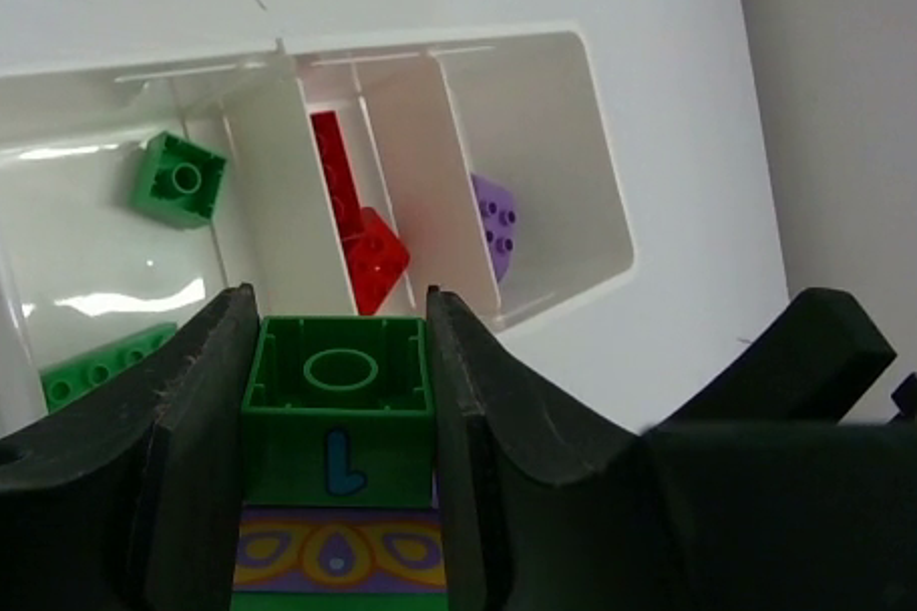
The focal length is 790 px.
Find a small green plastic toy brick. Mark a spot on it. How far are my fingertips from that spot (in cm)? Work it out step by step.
Where the fingertips would meet: pixel (339, 306), depth ≈ 14.9 cm
Small green plastic toy brick: pixel (177, 177), depth ≈ 34.7 cm
Ahead = object depth − fingertip depth = 34.7 − 14.9 = 19.8 cm
Right of the fingertips ≈ -8.0 cm
Down from the fingertips ≈ -3.2 cm
Distance = √(ahead² + right² + down²) = √(19.8² + (-8.0)² + (-3.2)²) = 21.6 cm
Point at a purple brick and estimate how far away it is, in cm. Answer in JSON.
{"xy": [495, 201], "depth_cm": 43.4}
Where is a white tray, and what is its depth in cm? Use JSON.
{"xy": [71, 272], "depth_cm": 32.2}
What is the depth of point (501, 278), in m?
0.457
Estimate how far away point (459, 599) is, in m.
0.091
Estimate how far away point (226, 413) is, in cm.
11.2
